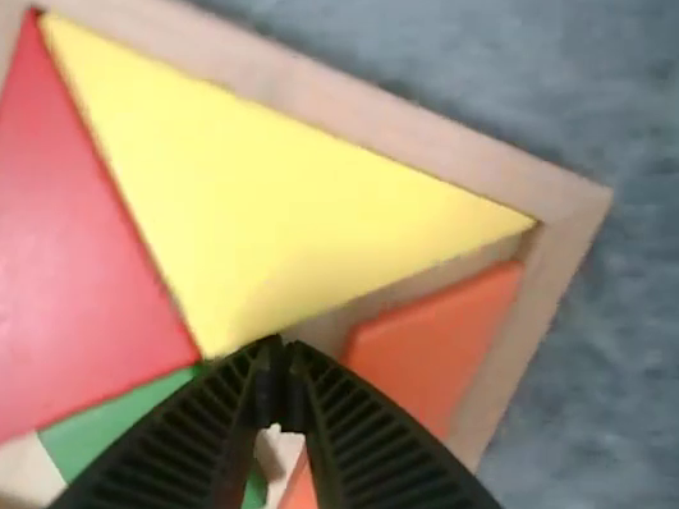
How far does the large yellow triangle at (255,201) lie from the point of view of this shot? [cm] Leave out the unit.
11.7
What's the 3D distance the large yellow triangle at (255,201) to the red triangle at (37,278)? [cm] Leave out the unit.
4.8
How far from the camera would you say the spot at (469,7) is? [cm] Leave out the unit.
11.2
Check whether the distance from the camera to the red triangle at (37,278) is below 20 centimetres. Write 1 for yes and 0 for no.
1
Quick one: depth of the spot at (271,164)? [cm] Leave out the unit.
11.5
